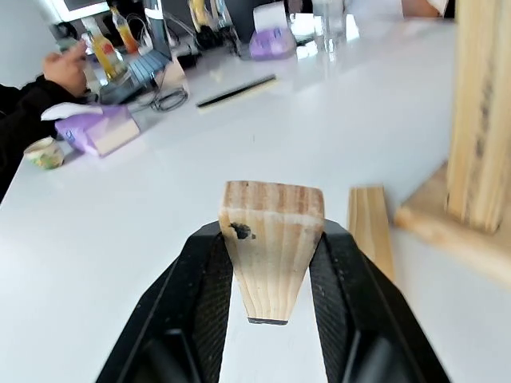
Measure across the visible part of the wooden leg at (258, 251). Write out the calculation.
True span ≈ 2.9 cm
Edges: (228, 249), (311, 257)
Apparent span = √((311 − 228)² + (257 − 249)²) = 83 px
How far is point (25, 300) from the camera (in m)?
0.25
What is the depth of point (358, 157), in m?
0.32
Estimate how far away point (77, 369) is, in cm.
19.0
